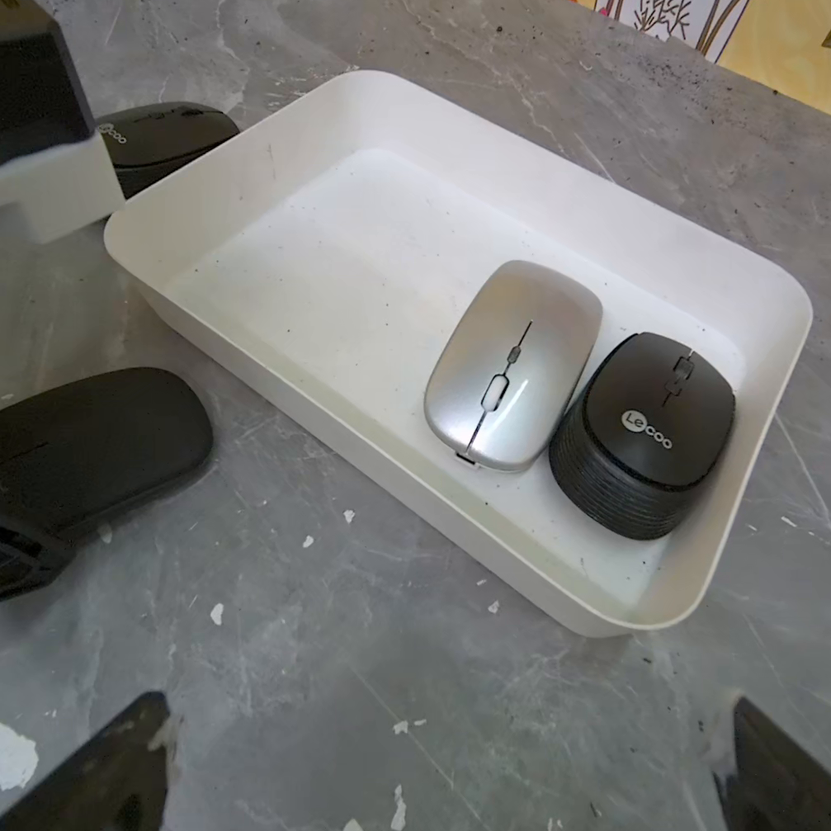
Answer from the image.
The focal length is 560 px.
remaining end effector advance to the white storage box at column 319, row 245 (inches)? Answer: It's 9.7 inches.
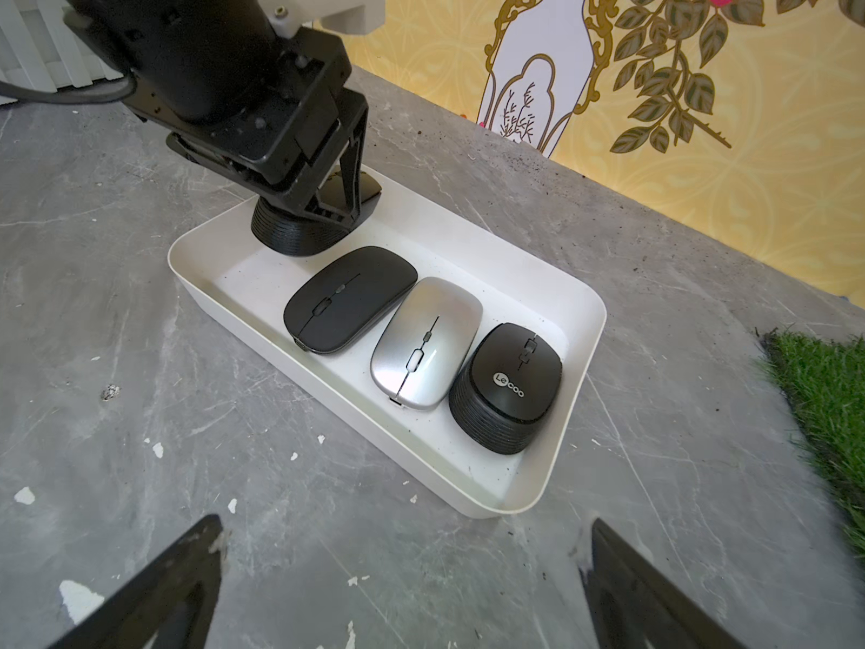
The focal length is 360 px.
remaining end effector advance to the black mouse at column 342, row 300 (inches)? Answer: It's 7.3 inches.
